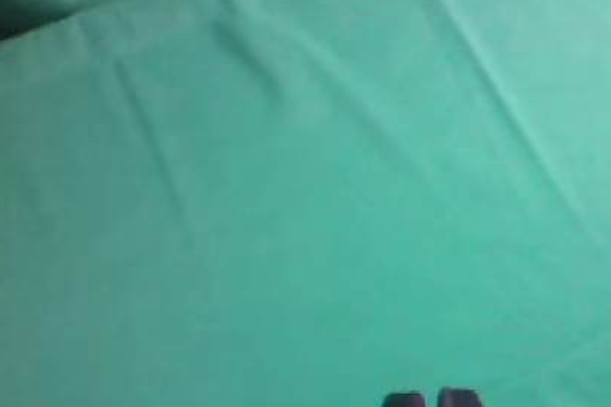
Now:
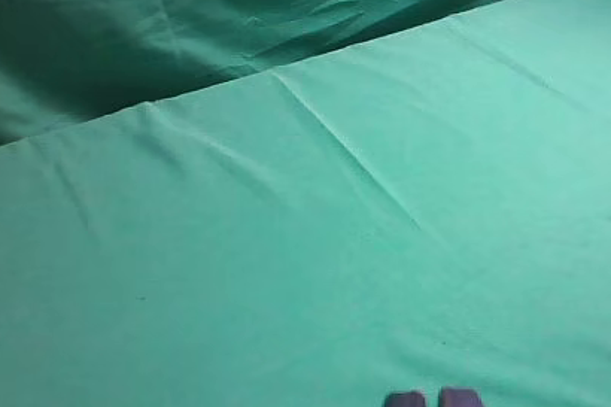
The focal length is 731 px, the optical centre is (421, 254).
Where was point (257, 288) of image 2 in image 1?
[380, 302]
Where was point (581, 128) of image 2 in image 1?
out of view
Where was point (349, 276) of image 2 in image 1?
[492, 294]
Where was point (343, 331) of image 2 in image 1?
[485, 381]
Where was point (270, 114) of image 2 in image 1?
out of view
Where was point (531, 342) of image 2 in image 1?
out of view
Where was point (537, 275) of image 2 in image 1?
out of view
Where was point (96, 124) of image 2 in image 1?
out of view
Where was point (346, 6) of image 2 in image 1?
out of view
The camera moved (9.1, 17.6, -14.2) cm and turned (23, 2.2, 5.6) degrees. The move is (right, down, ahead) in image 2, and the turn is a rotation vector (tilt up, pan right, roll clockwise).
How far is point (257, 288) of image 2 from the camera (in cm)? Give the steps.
Same point in image 1: (380, 302)
Lens distortion: small
Without the rotation = (380, 302) rotated by (-23, -2.2, -5.6) degrees = (366, 629)
Disparity in y = 629 − 288 = 341 px
Pixels from centre = 629 − 254 = 375 px
Depth = (focal length × move down − pixels from centre × move ahead) / disparity = (731 × 17.6 − 375 × (-14.2)) / 341 = (12865.6 − (-5325)) / 341 = 18190.6 / 341 = 53.3 cm
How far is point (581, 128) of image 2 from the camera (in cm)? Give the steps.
Same point in image 1: out of view, so can't triangulate
Depth ≈ 68.8 cm
